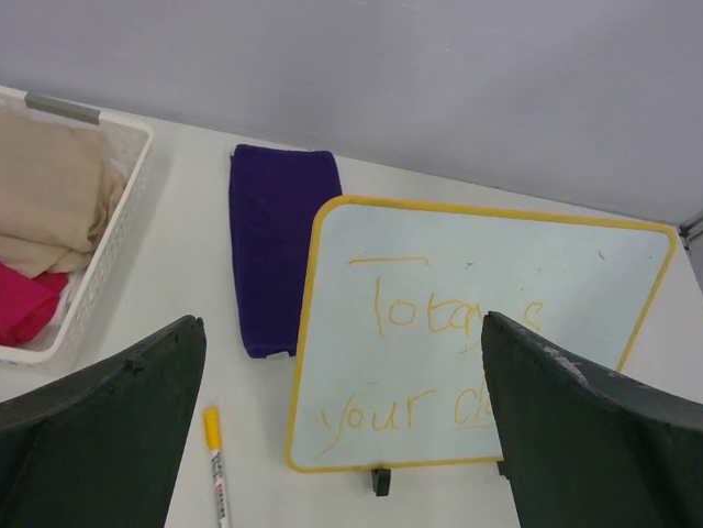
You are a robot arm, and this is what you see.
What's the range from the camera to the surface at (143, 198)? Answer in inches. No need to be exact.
23 in

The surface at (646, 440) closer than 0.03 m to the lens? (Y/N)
N

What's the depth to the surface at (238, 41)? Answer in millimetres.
574 mm

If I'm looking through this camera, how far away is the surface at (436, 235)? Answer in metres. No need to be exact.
0.39 m

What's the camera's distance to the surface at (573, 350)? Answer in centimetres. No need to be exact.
47 cm

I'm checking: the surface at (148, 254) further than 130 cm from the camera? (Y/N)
N

